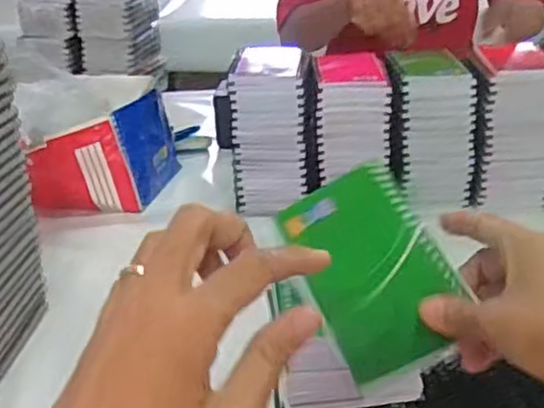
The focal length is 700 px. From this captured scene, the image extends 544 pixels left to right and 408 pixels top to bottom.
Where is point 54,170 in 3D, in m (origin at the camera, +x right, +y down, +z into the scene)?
(-0.266, -0.042, 0.851)

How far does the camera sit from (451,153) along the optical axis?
851mm

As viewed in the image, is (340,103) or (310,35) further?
(310,35)

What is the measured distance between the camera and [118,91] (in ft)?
3.313

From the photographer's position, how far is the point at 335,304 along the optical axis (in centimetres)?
40.7

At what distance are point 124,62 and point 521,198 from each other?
620 millimetres

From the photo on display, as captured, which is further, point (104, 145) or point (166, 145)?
point (166, 145)

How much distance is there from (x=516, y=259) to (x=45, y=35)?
0.931m

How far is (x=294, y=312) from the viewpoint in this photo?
28.6 centimetres

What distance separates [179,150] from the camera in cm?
106.7

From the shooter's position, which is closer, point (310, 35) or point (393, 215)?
point (393, 215)

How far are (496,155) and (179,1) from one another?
5.015 feet

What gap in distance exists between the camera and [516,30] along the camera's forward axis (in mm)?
1034

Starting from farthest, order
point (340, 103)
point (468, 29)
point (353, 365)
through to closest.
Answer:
point (468, 29)
point (340, 103)
point (353, 365)

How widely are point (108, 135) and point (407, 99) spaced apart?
14.39 inches

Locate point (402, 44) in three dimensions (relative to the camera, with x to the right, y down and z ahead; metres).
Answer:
(0.199, -0.243, 1.064)

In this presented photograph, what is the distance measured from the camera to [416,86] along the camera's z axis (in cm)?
82.3

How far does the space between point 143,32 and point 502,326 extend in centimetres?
89.4

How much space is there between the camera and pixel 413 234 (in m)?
0.410

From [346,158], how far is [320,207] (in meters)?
0.404

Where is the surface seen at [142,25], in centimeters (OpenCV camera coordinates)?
(-20.2, -27.7, 108.3)

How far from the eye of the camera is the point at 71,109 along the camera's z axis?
2.928 ft

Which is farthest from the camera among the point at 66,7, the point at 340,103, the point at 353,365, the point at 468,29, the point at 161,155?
the point at 468,29
